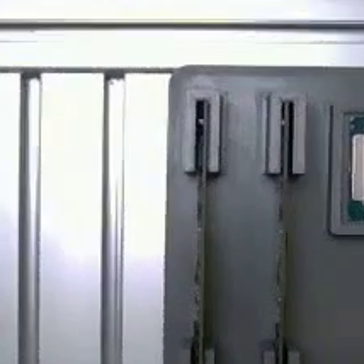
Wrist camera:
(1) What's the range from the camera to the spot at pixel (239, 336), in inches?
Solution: The spot at pixel (239, 336) sits about 11.7 inches away.
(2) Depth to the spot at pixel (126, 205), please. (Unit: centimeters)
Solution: The spot at pixel (126, 205) sits about 31.1 centimeters away.
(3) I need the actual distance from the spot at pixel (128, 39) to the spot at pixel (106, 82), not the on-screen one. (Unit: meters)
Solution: roughly 0.022 meters
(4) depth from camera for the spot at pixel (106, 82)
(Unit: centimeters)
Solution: Somewhere near 31.6 centimeters.
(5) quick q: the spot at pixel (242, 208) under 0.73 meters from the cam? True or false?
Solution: true
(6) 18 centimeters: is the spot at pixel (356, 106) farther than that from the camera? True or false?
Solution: true
